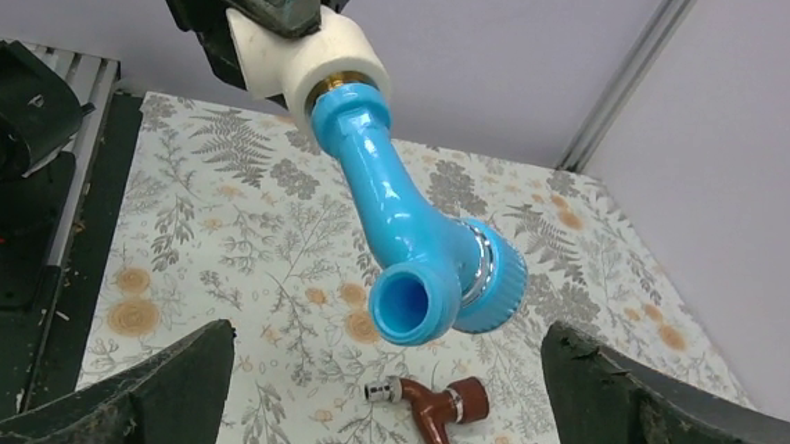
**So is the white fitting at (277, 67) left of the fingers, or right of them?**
left

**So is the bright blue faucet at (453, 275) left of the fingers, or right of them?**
right

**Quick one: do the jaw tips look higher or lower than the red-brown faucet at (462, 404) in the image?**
higher

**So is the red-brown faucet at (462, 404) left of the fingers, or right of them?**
right

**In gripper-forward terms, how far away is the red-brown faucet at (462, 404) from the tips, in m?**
roughly 0.122 m

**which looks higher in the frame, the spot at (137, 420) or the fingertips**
the fingertips

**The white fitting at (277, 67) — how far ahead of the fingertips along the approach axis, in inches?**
roughly 4.0 in

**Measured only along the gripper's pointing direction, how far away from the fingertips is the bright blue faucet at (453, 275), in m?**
roughly 0.008 m

